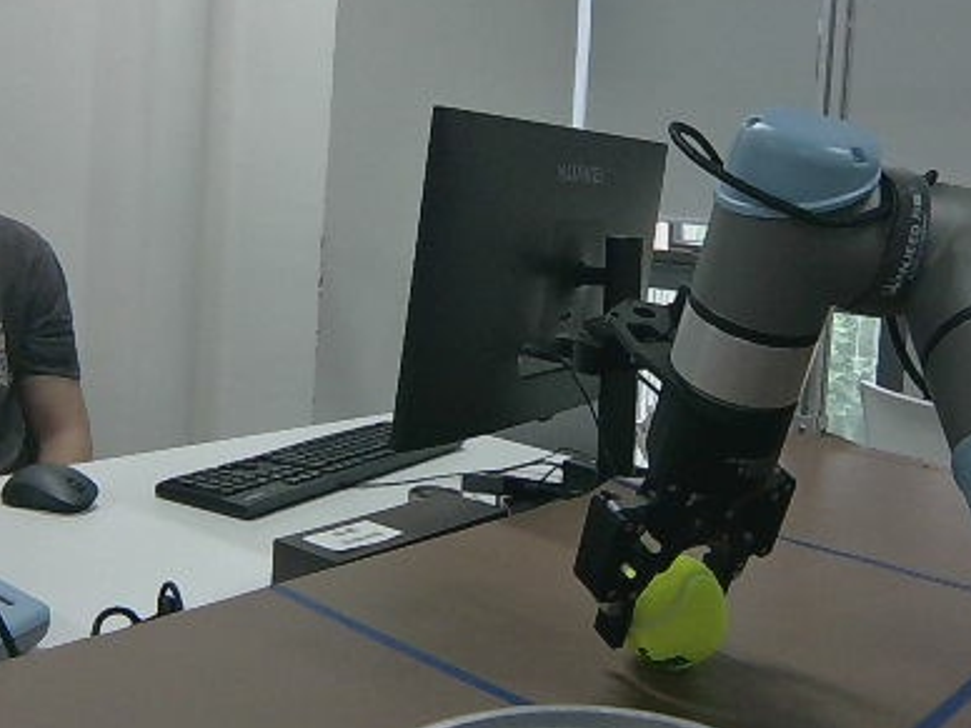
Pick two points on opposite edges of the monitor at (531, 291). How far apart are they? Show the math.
Physical size ≈ 31.9 cm
Edge pixels: (514, 427), (553, 127)
Size in pixels = √((553 - 514)² + (427 - 127)²) = 303 px
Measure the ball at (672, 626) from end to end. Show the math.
Physical size ≈ 6.5 cm
Edge pixels: (640, 659), (717, 581)
Size in pixels = √((717 - 640)² + (659 - 581)²) = 110 px
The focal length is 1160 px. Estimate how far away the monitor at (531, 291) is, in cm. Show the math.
Depth = focal length × physical size / size in pixels = 1160 × 31.9 / 303 = 122.1 cm
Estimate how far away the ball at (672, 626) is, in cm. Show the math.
Depth = focal length × physical size / size in pixels = 1160 × 6.5 / 110 = 68.5 cm
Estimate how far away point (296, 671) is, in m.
0.664
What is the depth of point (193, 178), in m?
2.639
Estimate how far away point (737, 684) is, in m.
0.687
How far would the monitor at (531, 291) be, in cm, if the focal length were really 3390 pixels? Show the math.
Depth = focal length × physical size / size in pixels = 3390 × 31.9 / 303 = 356.9 cm
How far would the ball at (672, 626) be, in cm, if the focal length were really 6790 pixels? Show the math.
Depth = focal length × physical size / size in pixels = 6790 × 6.5 / 110 = 401.2 cm
